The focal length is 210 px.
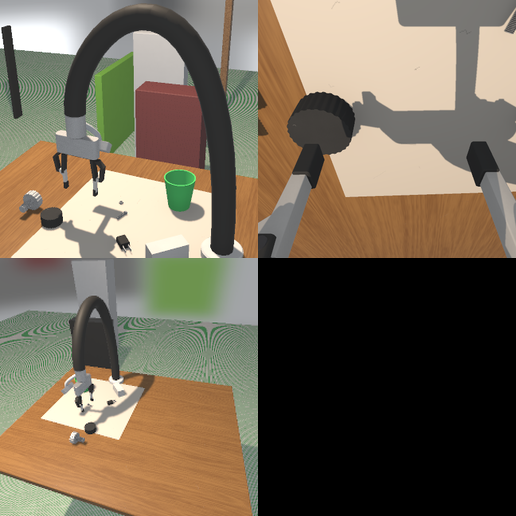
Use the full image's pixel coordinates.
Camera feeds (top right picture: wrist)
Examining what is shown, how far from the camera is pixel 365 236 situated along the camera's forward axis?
389 millimetres

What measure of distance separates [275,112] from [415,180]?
0.176m

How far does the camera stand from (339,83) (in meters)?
0.172

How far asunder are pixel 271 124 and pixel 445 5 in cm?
18.3

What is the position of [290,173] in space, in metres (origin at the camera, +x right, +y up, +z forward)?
(-0.118, -0.055, 0.260)

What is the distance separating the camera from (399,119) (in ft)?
0.647

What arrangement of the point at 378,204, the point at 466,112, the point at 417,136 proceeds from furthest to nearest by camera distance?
the point at 378,204
the point at 417,136
the point at 466,112

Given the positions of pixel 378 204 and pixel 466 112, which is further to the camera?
pixel 378 204

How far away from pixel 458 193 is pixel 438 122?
139mm

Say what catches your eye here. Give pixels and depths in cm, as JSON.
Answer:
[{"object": "cap", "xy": [322, 122], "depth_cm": 16.9}]

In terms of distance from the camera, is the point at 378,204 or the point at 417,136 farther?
the point at 378,204

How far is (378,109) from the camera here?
18.9 centimetres

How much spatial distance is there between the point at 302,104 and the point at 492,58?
0.503 feet

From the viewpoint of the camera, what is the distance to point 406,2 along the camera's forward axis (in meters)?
0.132

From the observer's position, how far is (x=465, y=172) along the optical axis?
0.252 meters

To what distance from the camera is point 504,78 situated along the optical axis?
16.7cm

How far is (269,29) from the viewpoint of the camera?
146mm

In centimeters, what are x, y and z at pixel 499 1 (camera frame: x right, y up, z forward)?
(7.2, 8.1, 13.0)
